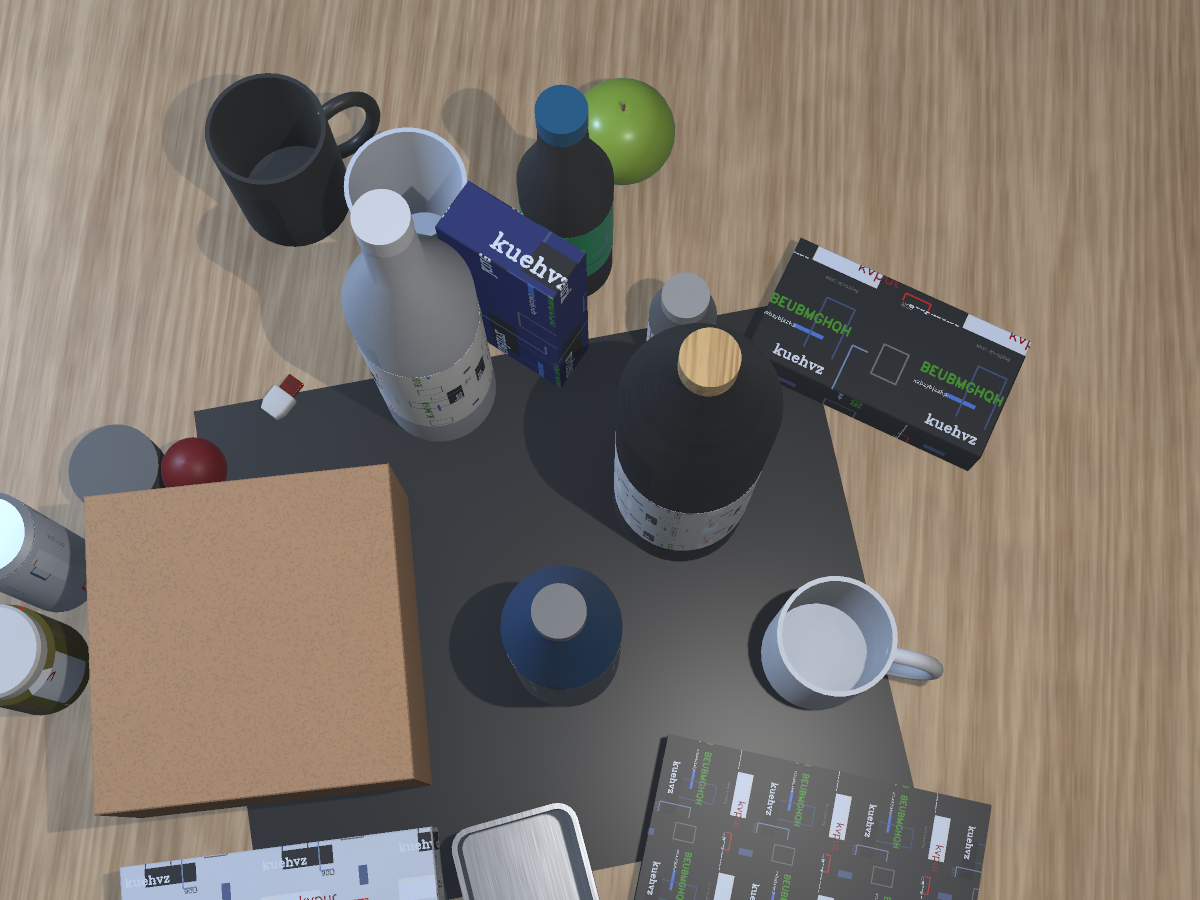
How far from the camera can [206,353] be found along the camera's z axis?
1.078 metres

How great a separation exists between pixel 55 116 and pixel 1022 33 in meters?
0.699

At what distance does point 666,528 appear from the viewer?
0.943 meters

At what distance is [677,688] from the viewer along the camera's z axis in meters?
1.021

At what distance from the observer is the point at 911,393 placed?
1.030m

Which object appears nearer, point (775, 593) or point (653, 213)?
point (775, 593)

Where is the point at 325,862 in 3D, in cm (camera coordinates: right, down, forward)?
(-16.8, 25.2, 95.7)

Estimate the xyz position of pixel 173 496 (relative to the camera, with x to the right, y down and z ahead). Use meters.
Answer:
(-0.259, 0.028, 0.952)

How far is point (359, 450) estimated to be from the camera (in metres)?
1.061

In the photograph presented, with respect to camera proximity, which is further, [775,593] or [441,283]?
[775,593]

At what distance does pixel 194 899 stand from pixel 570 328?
0.418 metres

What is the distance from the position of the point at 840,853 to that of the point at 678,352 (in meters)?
0.369

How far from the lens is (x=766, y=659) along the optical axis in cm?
100.0

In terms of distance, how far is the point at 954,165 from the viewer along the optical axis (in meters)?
1.112

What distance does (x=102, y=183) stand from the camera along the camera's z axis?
110.9cm

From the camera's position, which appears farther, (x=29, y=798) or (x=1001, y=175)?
(x=1001, y=175)

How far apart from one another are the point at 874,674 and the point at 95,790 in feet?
1.531
